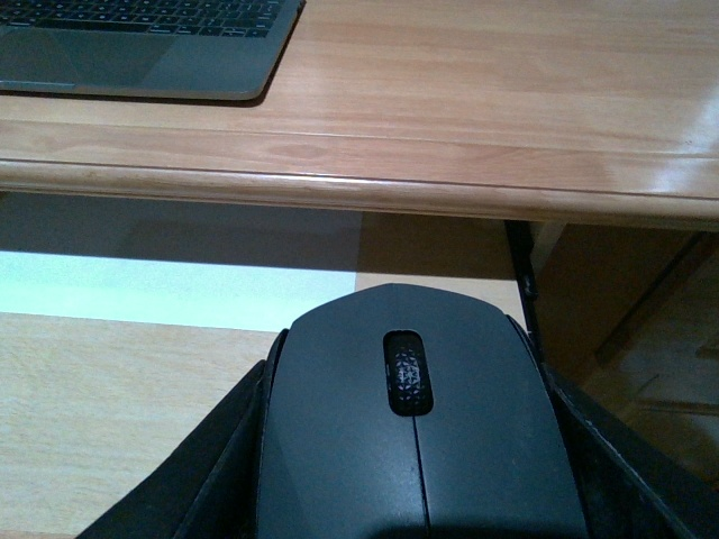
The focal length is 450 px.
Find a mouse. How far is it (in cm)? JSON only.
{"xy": [410, 426], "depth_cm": 7.7}
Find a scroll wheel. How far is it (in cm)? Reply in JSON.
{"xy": [406, 362], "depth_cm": 8.6}
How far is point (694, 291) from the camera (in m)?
0.325
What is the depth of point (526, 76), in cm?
34.9
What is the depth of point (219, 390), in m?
0.258
